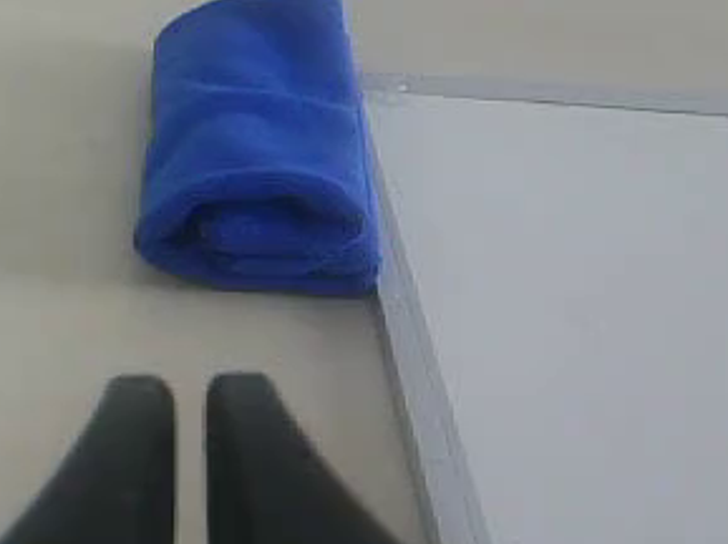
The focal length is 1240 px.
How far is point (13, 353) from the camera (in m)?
0.386
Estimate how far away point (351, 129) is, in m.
0.443
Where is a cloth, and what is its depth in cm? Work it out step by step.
Location: (255, 144)
Edge pixels: (149, 139), (366, 139)
Span in the image = 366 - 149 = 217 px
True span ~ 7.7 cm
Distance from the camera = focal length * true span / span in the image = 1240 * 7.7 / 217 = 44.0 cm
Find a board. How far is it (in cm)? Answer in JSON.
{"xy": [681, 336], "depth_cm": 43.1}
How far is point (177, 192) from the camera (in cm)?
40.0
